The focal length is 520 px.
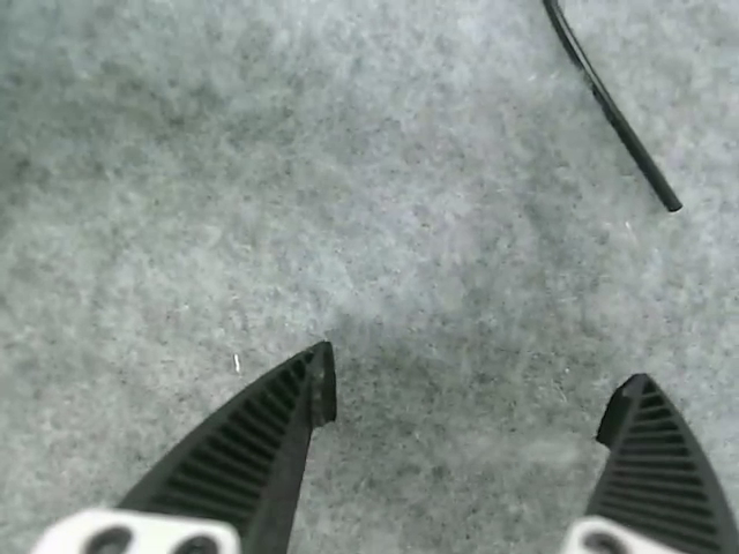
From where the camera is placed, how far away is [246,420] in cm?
9.8

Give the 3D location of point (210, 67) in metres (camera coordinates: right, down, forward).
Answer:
(-0.043, -0.054, 0.134)

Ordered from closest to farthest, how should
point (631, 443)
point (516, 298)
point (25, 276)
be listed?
1. point (631, 443)
2. point (25, 276)
3. point (516, 298)

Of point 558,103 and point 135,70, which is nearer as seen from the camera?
point 135,70

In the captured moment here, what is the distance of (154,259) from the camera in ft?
0.428

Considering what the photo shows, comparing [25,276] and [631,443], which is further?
[25,276]

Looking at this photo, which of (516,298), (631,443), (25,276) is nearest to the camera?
(631,443)

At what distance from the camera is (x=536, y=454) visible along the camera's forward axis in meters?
0.149

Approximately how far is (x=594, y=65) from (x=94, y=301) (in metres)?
0.153

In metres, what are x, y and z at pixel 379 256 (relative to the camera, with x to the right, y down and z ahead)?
(0.000, -0.006, 0.142)

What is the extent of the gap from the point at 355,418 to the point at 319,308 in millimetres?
31

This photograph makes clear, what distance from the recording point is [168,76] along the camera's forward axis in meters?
0.132

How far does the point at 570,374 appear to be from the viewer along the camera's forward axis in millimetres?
152

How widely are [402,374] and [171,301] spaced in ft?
0.206

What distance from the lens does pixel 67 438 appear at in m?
0.125

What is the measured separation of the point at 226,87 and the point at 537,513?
0.474ft

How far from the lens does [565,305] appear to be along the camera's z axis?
5.99 inches

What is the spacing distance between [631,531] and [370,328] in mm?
78

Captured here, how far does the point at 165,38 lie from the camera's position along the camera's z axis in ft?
0.434

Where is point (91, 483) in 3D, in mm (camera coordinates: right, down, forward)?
(-69, 50, 126)

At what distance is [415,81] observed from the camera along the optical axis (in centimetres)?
14.5

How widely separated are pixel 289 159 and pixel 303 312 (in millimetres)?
40

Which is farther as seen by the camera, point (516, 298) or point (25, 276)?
point (516, 298)
